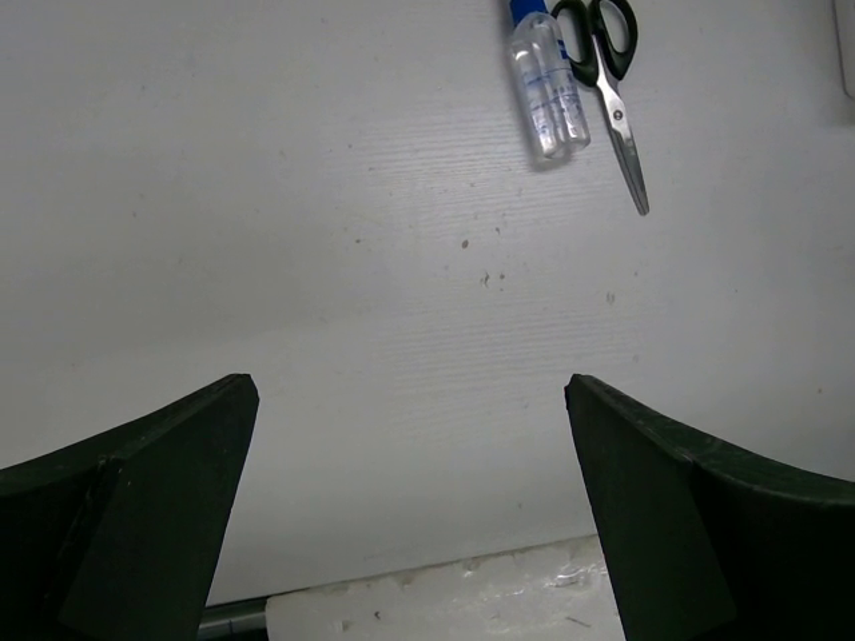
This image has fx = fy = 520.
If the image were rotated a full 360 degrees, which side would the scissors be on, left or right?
right

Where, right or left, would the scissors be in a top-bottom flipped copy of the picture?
right

